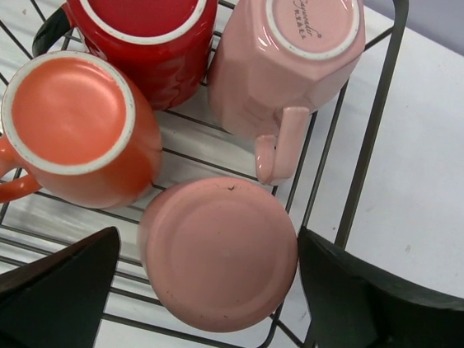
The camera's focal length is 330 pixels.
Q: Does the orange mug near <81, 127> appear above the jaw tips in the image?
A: yes
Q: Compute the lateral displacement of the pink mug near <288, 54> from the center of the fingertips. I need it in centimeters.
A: 3.8 cm right
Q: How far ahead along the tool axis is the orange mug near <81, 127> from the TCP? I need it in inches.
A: approx. 1.4 in
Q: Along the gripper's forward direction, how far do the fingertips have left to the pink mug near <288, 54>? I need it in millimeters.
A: approx. 69 mm
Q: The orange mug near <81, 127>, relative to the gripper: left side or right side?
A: left
